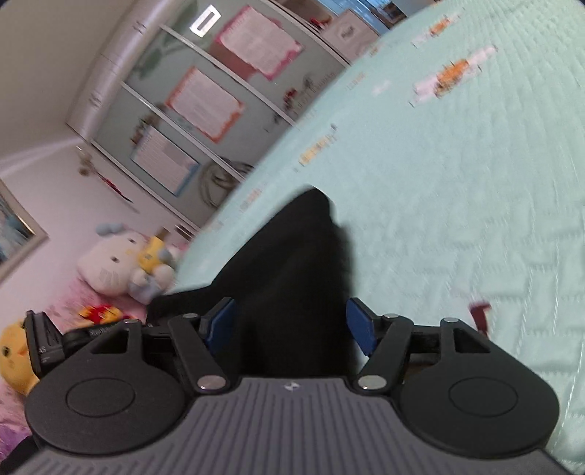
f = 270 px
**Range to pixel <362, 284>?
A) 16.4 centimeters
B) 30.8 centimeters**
A

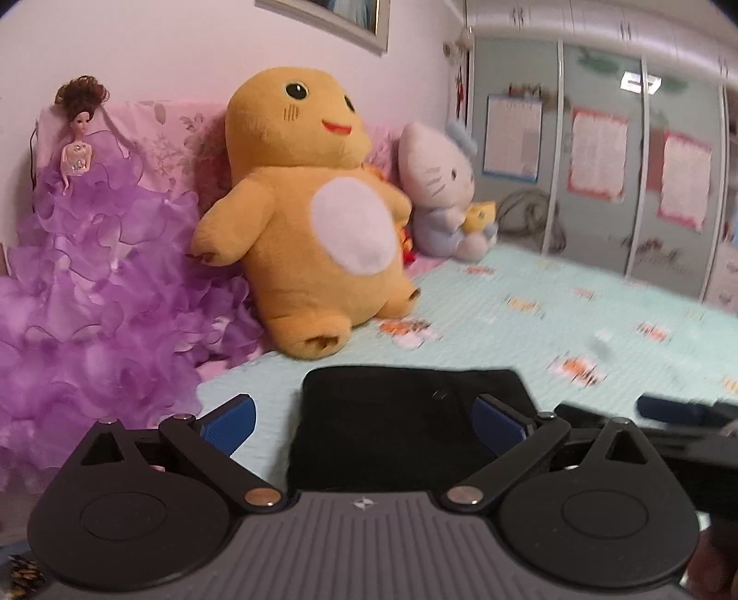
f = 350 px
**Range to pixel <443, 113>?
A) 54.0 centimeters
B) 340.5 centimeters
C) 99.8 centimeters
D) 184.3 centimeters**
D

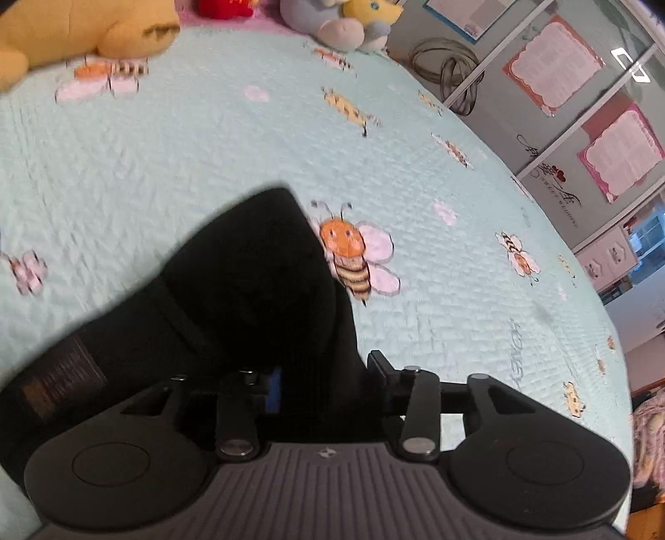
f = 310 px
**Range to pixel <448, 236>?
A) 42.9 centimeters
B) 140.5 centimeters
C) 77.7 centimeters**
A

